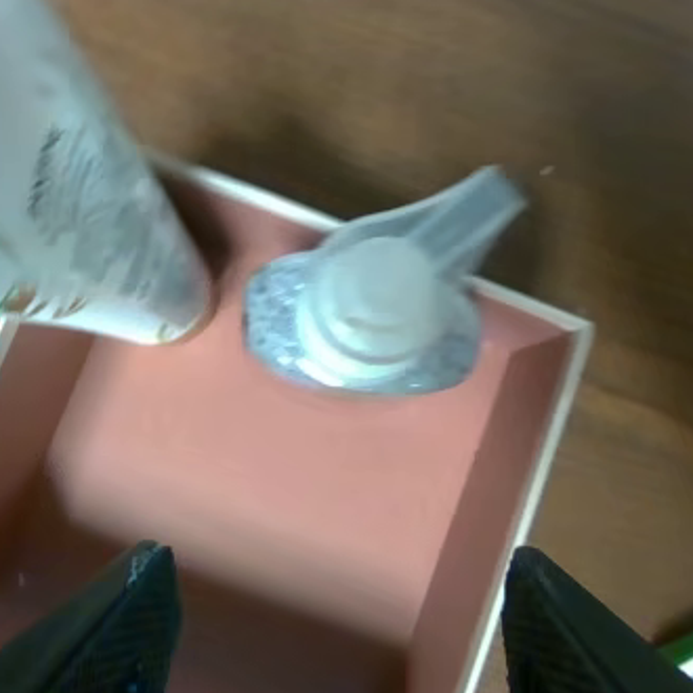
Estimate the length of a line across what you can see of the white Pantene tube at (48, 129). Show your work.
Real size ≈ 6.7 cm
Edge pixels: (26, 318), (61, 24)
Size in the image = √((61 - 26)² + (318 - 24)²) = 296 px
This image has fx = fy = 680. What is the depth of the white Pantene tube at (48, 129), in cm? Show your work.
Distance from the camera = focal length × real size / size in the image = 680 × 6.7 / 296 = 15.4 cm
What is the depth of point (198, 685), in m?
0.29
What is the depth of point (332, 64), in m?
0.34
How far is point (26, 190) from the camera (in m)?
0.15
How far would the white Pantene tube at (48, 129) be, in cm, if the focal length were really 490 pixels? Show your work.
Distance from the camera = focal length × real size / size in the image = 490 × 6.7 / 296 = 11.1 cm
